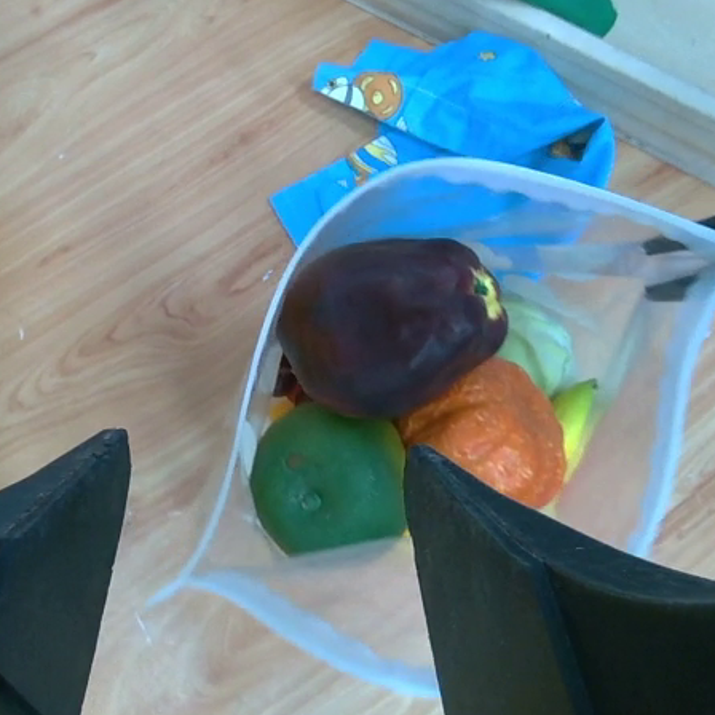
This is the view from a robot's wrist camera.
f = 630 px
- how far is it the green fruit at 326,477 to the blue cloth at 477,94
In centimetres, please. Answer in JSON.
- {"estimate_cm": 27.5}
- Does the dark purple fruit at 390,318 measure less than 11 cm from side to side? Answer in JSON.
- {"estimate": true}
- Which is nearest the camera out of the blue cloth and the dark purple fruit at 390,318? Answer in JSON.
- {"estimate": "dark purple fruit"}
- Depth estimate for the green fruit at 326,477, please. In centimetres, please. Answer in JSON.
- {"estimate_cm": 26.0}
